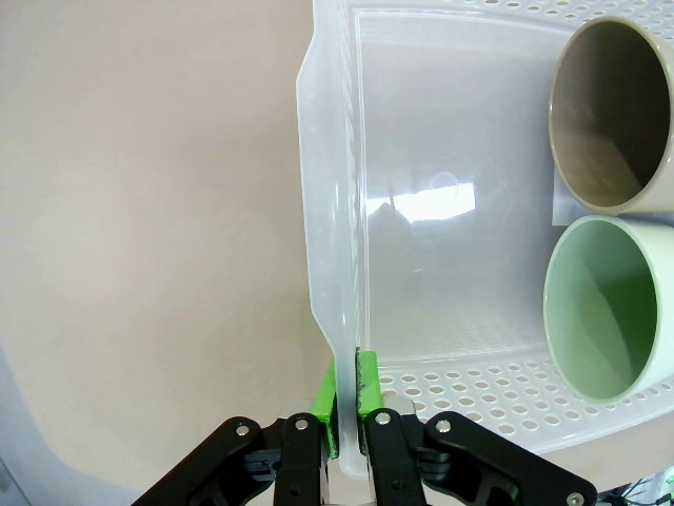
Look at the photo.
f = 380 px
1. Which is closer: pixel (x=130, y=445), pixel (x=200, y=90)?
pixel (x=200, y=90)
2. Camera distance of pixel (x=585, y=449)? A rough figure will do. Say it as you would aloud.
twenty-five centimetres
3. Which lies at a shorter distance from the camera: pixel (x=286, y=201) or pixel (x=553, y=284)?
pixel (x=553, y=284)
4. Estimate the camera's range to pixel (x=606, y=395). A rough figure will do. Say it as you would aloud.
fourteen centimetres
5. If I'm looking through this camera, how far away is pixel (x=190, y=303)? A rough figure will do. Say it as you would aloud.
twenty-three centimetres
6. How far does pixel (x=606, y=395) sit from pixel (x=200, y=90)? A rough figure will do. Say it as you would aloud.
twenty-seven centimetres
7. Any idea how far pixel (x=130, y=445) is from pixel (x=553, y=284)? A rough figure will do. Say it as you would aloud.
thirty-three centimetres
